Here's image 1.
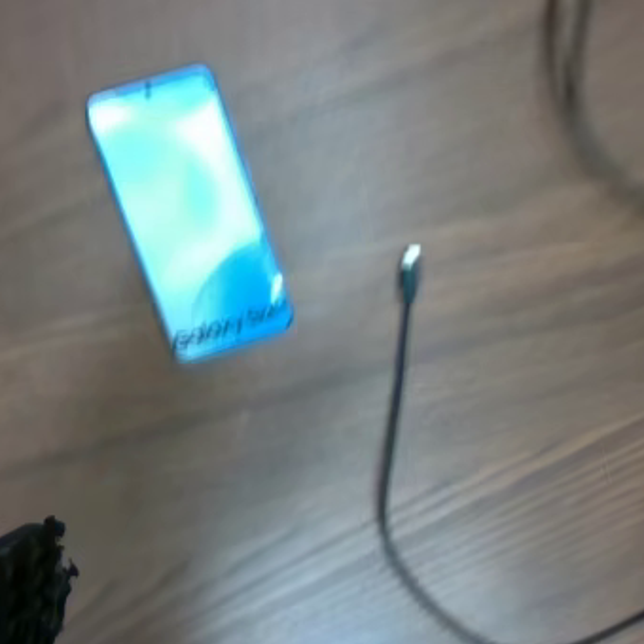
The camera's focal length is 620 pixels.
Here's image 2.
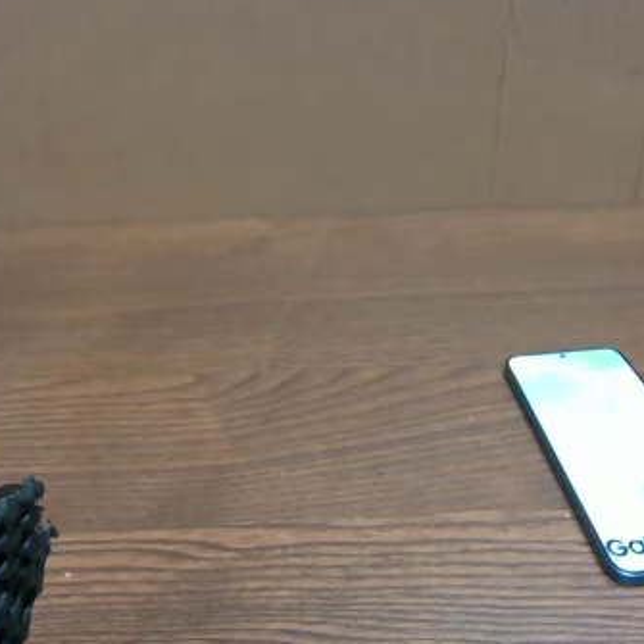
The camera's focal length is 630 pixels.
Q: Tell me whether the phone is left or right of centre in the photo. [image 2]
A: right
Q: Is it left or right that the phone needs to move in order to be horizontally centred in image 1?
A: right
